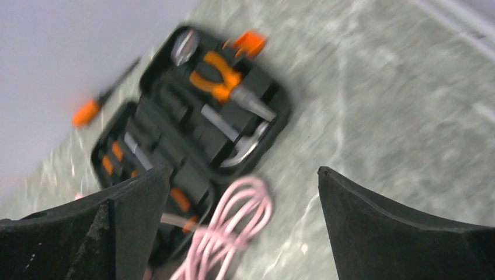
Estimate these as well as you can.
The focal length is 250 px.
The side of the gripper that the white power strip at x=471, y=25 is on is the right.
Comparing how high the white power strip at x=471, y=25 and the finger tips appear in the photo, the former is higher.
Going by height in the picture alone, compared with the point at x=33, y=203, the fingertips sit higher.
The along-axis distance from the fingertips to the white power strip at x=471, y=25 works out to 17 centimetres.
